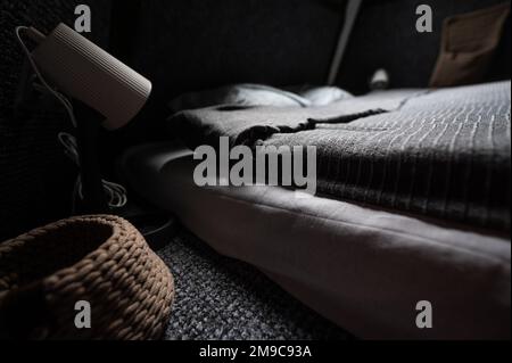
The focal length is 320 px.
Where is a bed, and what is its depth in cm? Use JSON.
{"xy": [361, 212], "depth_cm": 54.5}
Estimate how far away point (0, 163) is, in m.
0.690
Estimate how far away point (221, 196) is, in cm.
76.0
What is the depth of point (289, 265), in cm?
62.3
